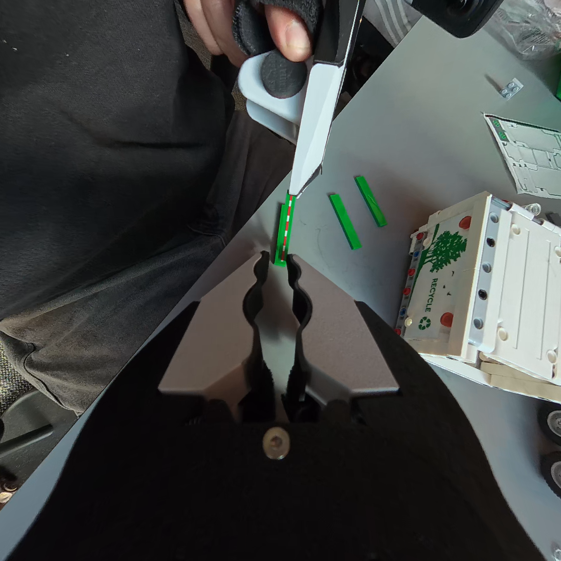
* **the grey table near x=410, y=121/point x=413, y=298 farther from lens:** grey table near x=410, y=121
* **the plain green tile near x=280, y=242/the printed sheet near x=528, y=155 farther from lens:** printed sheet
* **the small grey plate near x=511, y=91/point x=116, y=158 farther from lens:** small grey plate near x=511, y=91
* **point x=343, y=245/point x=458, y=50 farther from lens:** point x=458, y=50
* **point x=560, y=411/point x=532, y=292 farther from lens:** point x=560, y=411
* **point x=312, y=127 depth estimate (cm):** 13.2
